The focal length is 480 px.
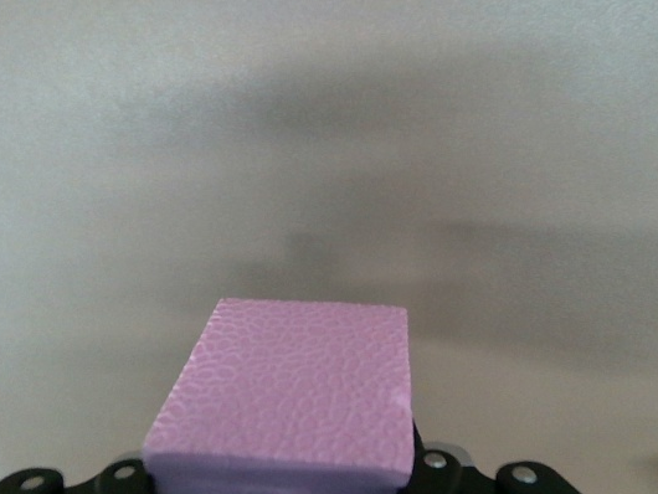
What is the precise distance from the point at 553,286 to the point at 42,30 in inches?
10.96

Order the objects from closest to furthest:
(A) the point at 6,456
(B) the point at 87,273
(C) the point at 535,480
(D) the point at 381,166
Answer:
(C) the point at 535,480, (D) the point at 381,166, (B) the point at 87,273, (A) the point at 6,456

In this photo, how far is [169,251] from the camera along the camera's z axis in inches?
10.64

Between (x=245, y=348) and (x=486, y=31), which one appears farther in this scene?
(x=486, y=31)

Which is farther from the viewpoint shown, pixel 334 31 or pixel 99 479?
pixel 334 31

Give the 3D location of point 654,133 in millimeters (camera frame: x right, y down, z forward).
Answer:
(125, -44, 180)

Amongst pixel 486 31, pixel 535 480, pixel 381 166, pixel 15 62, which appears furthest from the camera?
pixel 15 62

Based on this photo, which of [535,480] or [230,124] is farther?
[230,124]

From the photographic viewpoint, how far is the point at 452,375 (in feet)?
0.809

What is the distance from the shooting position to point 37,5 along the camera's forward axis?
237 mm

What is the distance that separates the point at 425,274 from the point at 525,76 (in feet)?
0.318

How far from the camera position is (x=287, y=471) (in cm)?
10.3

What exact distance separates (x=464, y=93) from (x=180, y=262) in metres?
0.174

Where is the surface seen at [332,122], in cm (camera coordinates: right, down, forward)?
(0.1, -5.6, 21.6)

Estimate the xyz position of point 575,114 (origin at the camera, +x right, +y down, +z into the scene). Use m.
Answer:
(0.097, -0.052, 0.186)

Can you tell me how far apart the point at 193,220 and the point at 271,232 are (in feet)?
0.149

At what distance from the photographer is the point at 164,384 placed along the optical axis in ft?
1.024

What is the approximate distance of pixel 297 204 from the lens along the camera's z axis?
23.6 cm

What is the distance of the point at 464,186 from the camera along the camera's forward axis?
209mm

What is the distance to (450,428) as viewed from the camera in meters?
0.260

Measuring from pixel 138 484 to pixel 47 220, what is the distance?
23.3 centimetres

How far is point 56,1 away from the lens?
233 millimetres

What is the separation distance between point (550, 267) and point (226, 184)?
0.521ft
